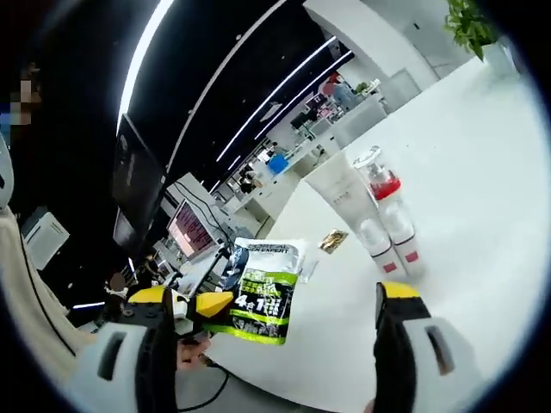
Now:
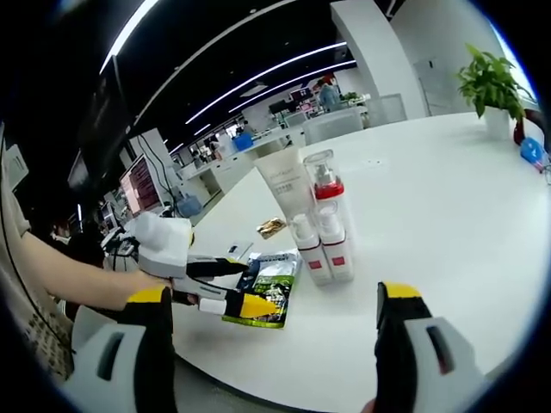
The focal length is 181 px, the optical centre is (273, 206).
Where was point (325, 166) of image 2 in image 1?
[376, 164]
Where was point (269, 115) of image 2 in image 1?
[293, 131]
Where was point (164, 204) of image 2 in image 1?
[217, 242]
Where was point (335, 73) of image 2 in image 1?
[338, 70]
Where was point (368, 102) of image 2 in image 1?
[380, 87]
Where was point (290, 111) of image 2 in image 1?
[312, 121]
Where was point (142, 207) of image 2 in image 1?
[196, 250]
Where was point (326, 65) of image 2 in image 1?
[327, 65]
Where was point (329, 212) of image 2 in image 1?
[394, 210]
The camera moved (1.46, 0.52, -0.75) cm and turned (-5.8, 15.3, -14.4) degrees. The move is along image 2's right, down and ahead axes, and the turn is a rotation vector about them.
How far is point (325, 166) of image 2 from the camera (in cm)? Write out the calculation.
In image 1: (376, 164)
Lens distortion: too large to triangulate
Depth by eye: about 20.2 cm
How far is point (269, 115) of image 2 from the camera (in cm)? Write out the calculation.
In image 1: (293, 131)
Lens distortion: too large to triangulate
Depth by eye: about 527.5 cm
